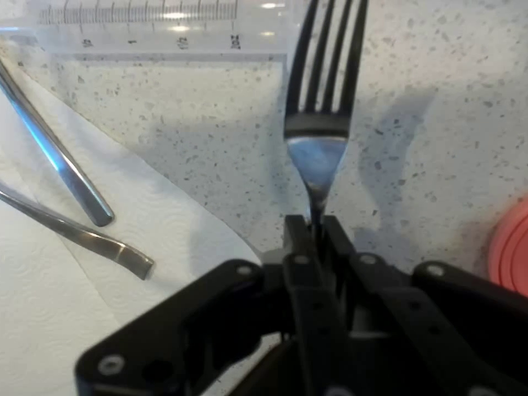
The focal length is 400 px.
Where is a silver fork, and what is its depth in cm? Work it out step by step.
Position in the image: (317, 146)
Opposite edges: (285, 111), (350, 120)
Size in pixels = sqrt((350 - 285)**2 + (120 - 111)**2) = 66 px
Physical size ~ 2.5 cm
Distance = focal length * physical size / size in pixels = 400 * 2.5 / 66 = 15.2 cm
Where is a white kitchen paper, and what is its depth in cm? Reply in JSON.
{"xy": [13, 297], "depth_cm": 29.8}
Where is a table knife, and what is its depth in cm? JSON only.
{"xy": [29, 120], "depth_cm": 25.3}
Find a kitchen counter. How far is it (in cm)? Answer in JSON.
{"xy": [459, 66], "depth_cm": 19.6}
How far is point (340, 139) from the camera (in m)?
0.157
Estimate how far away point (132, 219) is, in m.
0.264
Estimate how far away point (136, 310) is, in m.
0.288
